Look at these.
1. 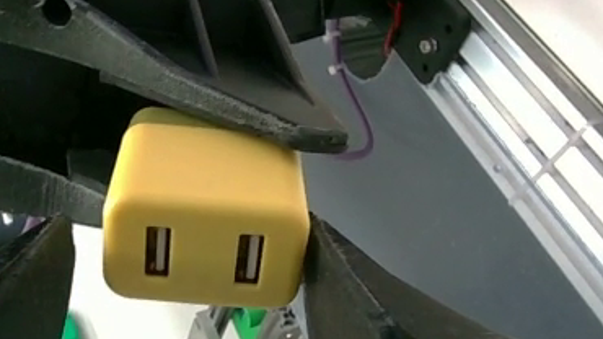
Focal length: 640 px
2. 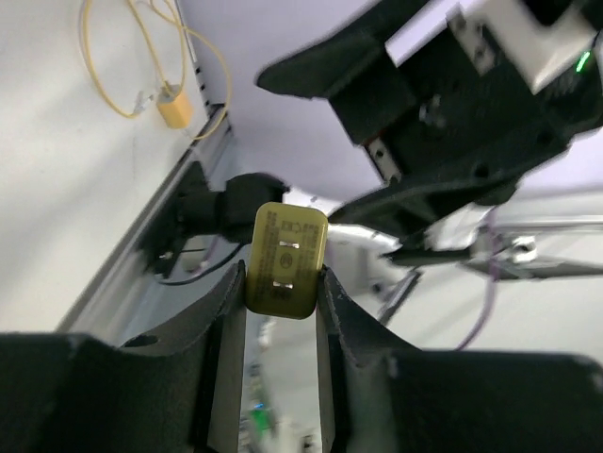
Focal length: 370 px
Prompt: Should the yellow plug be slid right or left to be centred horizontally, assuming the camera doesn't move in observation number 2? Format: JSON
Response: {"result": "right"}

